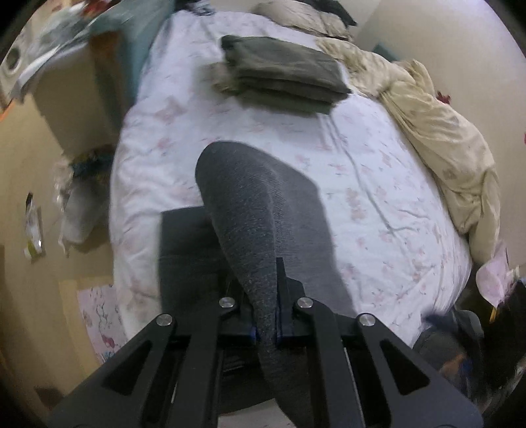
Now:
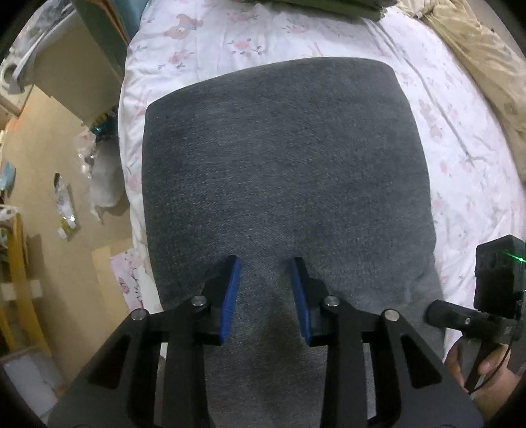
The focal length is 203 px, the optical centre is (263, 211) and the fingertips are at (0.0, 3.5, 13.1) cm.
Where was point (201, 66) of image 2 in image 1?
[180, 159]
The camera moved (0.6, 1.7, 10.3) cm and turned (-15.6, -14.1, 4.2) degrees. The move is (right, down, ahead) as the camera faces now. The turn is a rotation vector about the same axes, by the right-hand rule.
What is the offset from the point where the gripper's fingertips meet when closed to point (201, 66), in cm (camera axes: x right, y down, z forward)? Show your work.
Match in image 1: (180, 159)
Lens distortion: too large to triangulate
Depth ≈ 19.2 cm
Right of the camera ≈ -7.5 cm
Down from the camera ≈ -17.5 cm
Offset = (right, down, depth) - fingertips = (-7.5, -17.5, 19.2) - (0.0, 3.5, 13.1) = (-7.5, -21.0, 6.1) cm
Between the fingers? no
